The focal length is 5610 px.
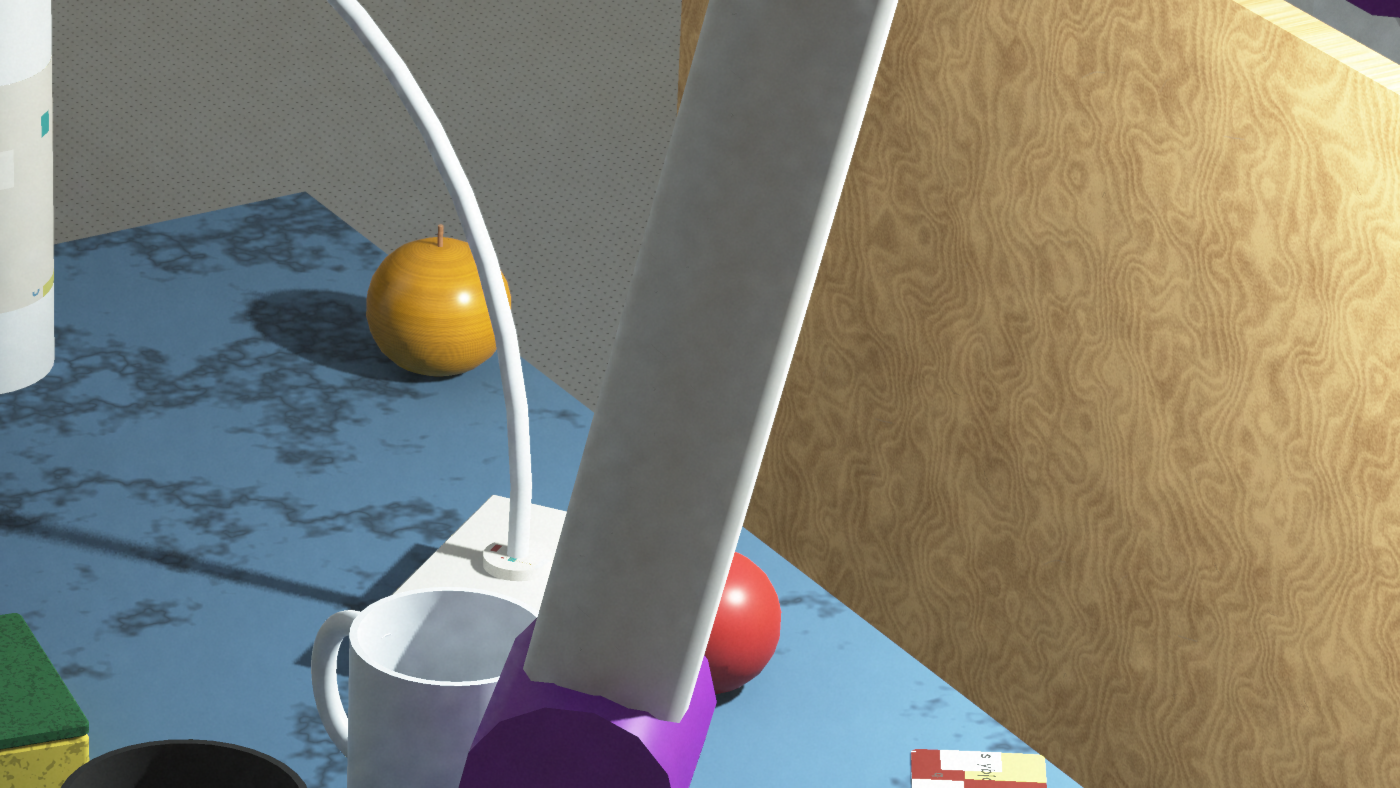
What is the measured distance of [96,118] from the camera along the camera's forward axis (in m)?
4.89

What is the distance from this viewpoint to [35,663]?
2241mm

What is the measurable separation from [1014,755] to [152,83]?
2803 mm

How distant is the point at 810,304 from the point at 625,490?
87.3 cm

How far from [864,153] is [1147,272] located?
0.23 metres

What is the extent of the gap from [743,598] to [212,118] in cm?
268.9

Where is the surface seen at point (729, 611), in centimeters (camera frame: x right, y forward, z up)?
(1.2, 226.9, -8.8)

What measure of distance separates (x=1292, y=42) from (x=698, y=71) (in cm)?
59.7

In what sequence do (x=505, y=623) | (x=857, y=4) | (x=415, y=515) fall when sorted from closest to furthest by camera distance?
(x=857, y=4)
(x=505, y=623)
(x=415, y=515)

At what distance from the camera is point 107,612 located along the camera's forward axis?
2342 mm

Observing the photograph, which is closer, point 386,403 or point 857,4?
point 857,4

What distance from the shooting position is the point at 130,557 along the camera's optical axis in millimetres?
2387

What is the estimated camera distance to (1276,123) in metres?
2.42

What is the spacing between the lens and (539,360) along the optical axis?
4.50 metres

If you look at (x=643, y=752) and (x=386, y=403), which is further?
(x=386, y=403)

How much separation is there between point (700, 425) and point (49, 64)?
670mm

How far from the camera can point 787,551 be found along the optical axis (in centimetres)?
284.9

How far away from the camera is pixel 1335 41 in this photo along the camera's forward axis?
239.1 centimetres

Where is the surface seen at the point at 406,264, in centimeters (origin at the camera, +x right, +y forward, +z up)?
(-13.2, 252.9, 5.8)

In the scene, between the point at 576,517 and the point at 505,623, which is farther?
the point at 505,623

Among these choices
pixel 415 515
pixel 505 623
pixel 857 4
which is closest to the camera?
pixel 857 4

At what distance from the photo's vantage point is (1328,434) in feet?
7.98

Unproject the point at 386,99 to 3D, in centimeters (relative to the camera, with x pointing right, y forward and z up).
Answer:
(-27.7, 495.9, 26.0)
